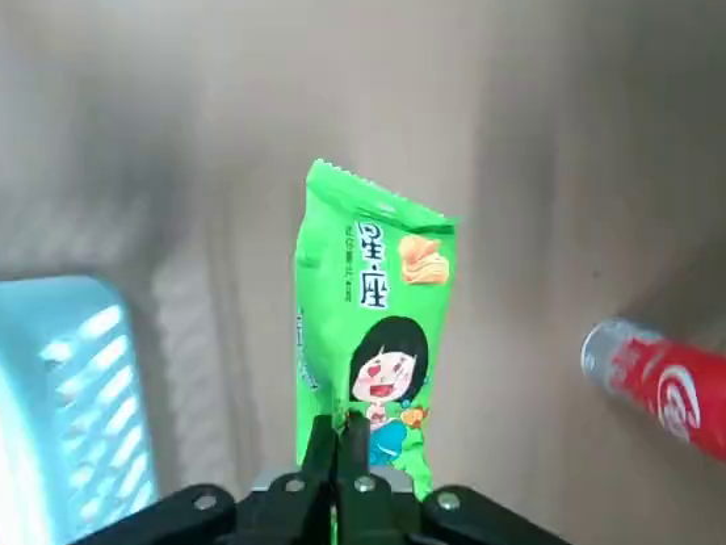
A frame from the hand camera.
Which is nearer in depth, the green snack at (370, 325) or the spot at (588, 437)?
green snack at (370, 325)
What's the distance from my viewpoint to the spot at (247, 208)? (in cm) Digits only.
33.1
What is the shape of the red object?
The red object is cylindrical.
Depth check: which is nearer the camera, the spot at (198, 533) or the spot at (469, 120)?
spot at (198, 533)
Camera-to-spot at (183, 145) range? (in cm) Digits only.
32.2
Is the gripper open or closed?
The gripper's jaws appear to be closed or nearly closed.
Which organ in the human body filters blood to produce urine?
The kidney
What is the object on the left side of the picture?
A light blue slotted plastic basket
